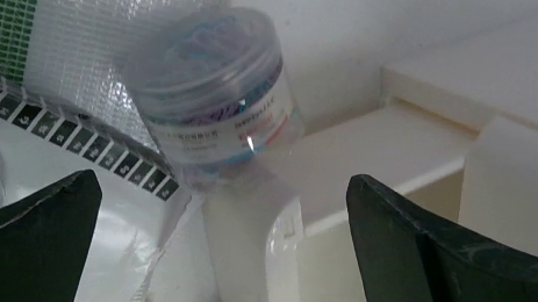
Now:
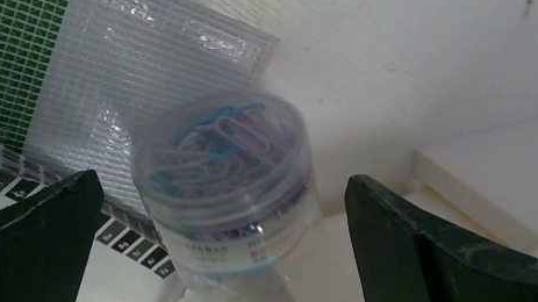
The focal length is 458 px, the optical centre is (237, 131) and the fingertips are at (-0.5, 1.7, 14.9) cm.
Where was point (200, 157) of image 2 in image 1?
[183, 66]
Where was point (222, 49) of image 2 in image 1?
out of view
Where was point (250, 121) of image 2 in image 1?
[224, 32]
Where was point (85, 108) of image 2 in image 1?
[75, 39]
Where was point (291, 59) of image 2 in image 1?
out of view
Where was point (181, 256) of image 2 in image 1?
[175, 151]
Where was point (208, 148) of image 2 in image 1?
[190, 57]
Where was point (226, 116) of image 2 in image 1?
[202, 30]
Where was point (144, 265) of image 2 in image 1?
[146, 189]
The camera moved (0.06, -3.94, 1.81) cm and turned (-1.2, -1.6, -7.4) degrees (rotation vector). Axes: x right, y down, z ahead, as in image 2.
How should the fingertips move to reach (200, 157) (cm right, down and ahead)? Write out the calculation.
In image 1: (183, 66)
Lens distortion: small
With the camera's turn undone = (183, 66) rotated by (1.2, 1.6, 7.4) degrees = (205, 51)
Disparity in y = 51 - 157 = -106 px
Pixels from centre = 51 - 131 = -80 px
Depth = (focal length * move down - pixels from centre * move ahead) / disparity = (458 * (-3.94) - (-80) * 1.81) / (-106) = (-1804.52 - (-144.8)) / (-106) = -1659.72 / (-106) = 15.7 cm
Right of the camera = (x - centre x) * depth / focal length = (200 - 237) * 15.7 / 458 = -1.3 cm
Down from the camera = (y - centre y) * depth / focal length = (157 - 131) * 15.7 / 458 = 0.9 cm
From the fingertips = (right, down, depth) - fingertips = (-1.3, 0.9, 15.7) - (-0.5, 1.7, 14.9) = (-0.8, -0.8, 0.8) cm
Between the fingers? maybe
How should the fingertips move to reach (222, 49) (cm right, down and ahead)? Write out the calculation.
In image 1: out of view, so can't triangulate
Depth ≈ 17.1 cm
Right of the camera = (x - centre x) * depth / focal length = (222 - 237) * 17.1 / 458 = -0.6 cm
Down from the camera = (y - centre y) * depth / focal length = (49 - 131) * 17.1 / 458 = -3.1 cm
From the fingertips = (right, down, depth) - fingertips = (-0.6, -3.1, 17.1) - (-0.5, 1.7, 14.9) = (-0.1, -4.8, 2.2) cm
Between the fingers? no
